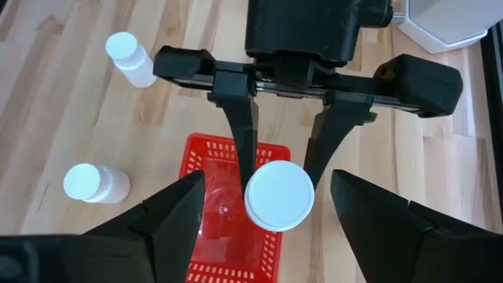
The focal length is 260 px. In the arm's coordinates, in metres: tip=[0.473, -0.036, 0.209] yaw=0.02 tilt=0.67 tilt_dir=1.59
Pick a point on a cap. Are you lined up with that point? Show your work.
Cap: at (280, 189)
Spot straight below the gripper: (270, 191)
Gap right in the image ~ 0.005 m
Gap up in the image ~ 0.001 m
Image right, in the arm's axes = (cos(yaw), sin(yaw)) = (cos(0.02), sin(0.02)) = (1.000, 0.020)
Image up, in the arm's axes = (-sin(yaw), cos(yaw)) = (-0.020, 1.000)
Move = gap right * image right + gap up * image up = 0.005 * (1.000, 0.020) + 0.001 * (-0.020, 1.000) = (0.005, 0.001) m
Target = tip + move = (0.473, -0.036) + (0.005, 0.001) = (0.478, -0.035) m
Length of the move = sqrt(0.005**2 + 0.001**2) = 0.005 m
Lined up (within 0.02 m)? 0.005 < 0.02, so yes
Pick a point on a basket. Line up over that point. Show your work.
Basket: at (236, 250)
Spot straight below the gripper: (270, 191)
Gap right in the image ~ -0.027 m
Gap up in the image ~ -0.046 m
Image right, in the arm's axes = (cos(yaw), sin(yaw)) = (cos(0.02), sin(0.02)) = (1.000, 0.020)
Image up, in the arm's axes = (-sin(yaw), cos(yaw)) = (-0.020, 1.000)
Move = gap right * image right + gap up * image up = -0.027 * (1.000, 0.020) + (-0.046) * (-0.020, 1.000) = (-0.026, -0.047) m
Target = tip + move = (0.473, -0.036) + (-0.026, -0.047) = (0.447, -0.083) m
Length of the move = sqrt((-0.026)**2 + (-0.047)**2) = 0.054 m
Lined up before moving (within 0.02 m)? 0.054 >= 0.02, so no
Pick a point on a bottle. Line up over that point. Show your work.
Bottle: at (128, 54)
Spot straight below the gripper: (270, 191)
Gap right in the image ~ -0.150 m
Gap up in the image ~ 0.165 m
Image right, in the arm's axes = (cos(yaw), sin(yaw)) = (cos(0.02), sin(0.02)) = (1.000, 0.020)
Image up, in the arm's axes = (-sin(yaw), cos(yaw)) = (-0.020, 1.000)
Move = gap right * image right + gap up * image up = -0.150 * (1.000, 0.020) + 0.165 * (-0.020, 1.000) = (-0.153, 0.162) m
Target = tip + move = (0.473, -0.036) + (-0.153, 0.162) = (0.320, 0.126) m
Length of the move = sqrt((-0.153)**2 + 0.162**2) = 0.223 m
Lined up before moving (within 0.02 m)? 0.223 >= 0.02, so no
